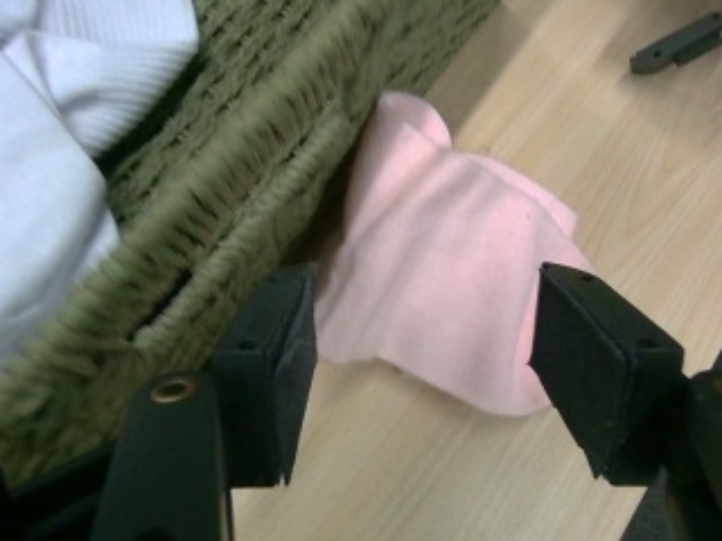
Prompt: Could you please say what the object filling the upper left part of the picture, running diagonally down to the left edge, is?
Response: A green woven basket.

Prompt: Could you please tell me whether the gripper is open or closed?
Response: It is open.

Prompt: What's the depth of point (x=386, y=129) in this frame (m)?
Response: Roughly 0.179 m.

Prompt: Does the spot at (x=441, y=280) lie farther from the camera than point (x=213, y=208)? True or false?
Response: True.

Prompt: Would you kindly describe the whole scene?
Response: A black two-fingered gripper is positioned around a piece of pink fabric lying on a light wood-grain surface. To the left is a green woven basket with white fabric inside it. A small dark object is visible near the top right corner.

